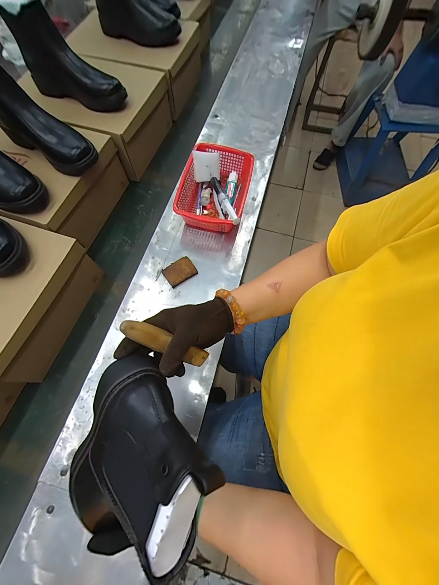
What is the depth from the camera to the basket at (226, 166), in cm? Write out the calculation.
Edges: (224, 145), (201, 230)
True size across the view: about 21.1 cm
Apparent size = sqrt((224 - 201)^2 + (230 - 145)^2) = 88 px
Focal length: about 240 px
Distance from the camera = focal length * true size / apparent size = 240 * 21.1 / 88 = 57.5 cm
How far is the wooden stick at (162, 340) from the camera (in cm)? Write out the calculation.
Edges: (121, 322), (203, 363)
True size across the view: about 11.4 cm
Apparent size = sqrt((203 - 121)^2 + (363 - 322)^2) = 92 px
Distance from the camera = focal length * true size / apparent size = 240 * 11.4 / 92 = 29.7 cm
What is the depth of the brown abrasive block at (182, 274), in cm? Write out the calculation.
Edges: (166, 280), (193, 263)
True size across the view: about 6.9 cm
Apparent size = sqrt((193 - 166)^2 + (280 - 263)^2) = 32 px
Distance from the camera = focal length * true size / apparent size = 240 * 6.9 / 32 = 51.8 cm
